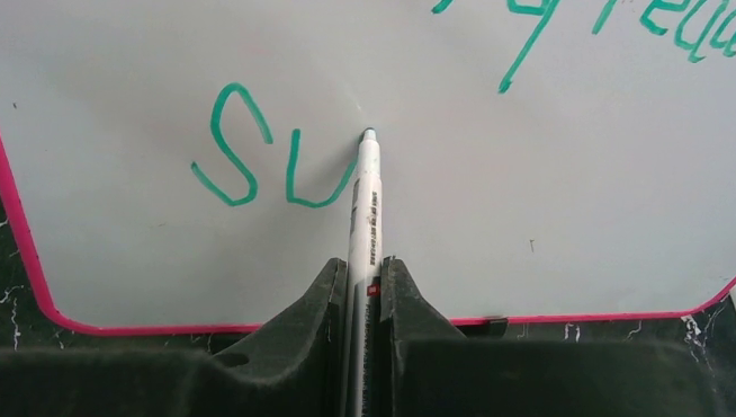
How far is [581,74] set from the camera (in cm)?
19.1

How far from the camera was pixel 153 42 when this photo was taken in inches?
6.19

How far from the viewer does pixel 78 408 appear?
31 millimetres

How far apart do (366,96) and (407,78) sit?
0.66 inches

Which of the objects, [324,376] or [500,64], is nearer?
[324,376]

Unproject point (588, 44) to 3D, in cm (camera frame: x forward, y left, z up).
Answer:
(18.2, -8.4, 6.2)

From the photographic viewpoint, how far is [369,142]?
0.18 m

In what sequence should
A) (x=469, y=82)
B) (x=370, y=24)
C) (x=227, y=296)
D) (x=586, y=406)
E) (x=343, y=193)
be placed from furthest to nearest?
1. (x=227, y=296)
2. (x=343, y=193)
3. (x=469, y=82)
4. (x=370, y=24)
5. (x=586, y=406)

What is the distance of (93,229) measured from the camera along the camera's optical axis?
202mm

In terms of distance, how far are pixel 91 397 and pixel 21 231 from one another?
0.20 meters

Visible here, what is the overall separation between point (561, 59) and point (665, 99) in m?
0.06

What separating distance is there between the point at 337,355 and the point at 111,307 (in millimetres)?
173

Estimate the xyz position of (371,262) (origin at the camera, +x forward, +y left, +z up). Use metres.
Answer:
(0.141, -0.001, -0.015)

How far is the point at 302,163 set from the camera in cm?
19.9

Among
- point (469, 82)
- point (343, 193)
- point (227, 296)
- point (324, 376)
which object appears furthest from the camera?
point (227, 296)

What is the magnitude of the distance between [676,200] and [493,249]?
10.3 centimetres

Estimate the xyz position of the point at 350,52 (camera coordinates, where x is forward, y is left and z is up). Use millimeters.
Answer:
(170, 6, 54)

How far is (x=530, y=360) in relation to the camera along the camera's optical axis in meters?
0.03

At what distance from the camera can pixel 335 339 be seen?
3.99 inches

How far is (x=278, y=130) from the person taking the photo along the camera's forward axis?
18.6 cm

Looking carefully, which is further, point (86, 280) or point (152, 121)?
point (86, 280)

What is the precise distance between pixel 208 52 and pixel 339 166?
0.07 m

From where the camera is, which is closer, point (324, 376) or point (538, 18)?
point (324, 376)
